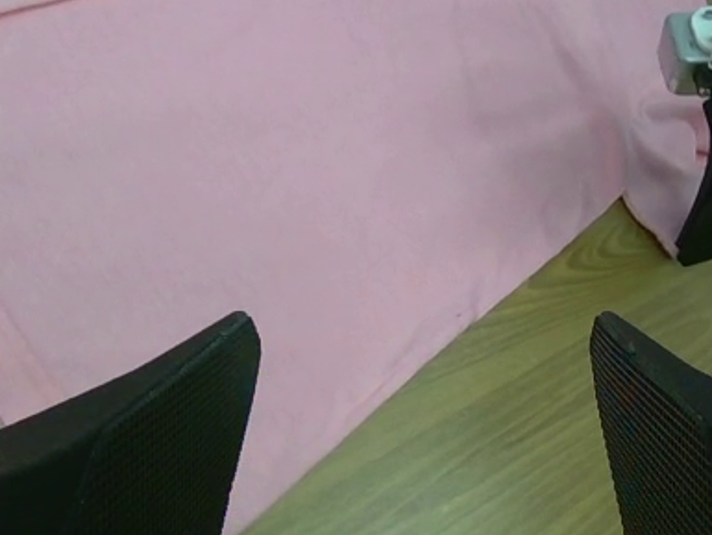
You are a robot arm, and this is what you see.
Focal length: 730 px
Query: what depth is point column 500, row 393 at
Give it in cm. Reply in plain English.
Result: The camera sees point column 500, row 393 at a depth of 39.5 cm.
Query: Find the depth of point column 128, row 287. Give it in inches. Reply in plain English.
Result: The distance from the camera to point column 128, row 287 is 13.1 in.
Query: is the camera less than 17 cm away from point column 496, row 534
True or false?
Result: False
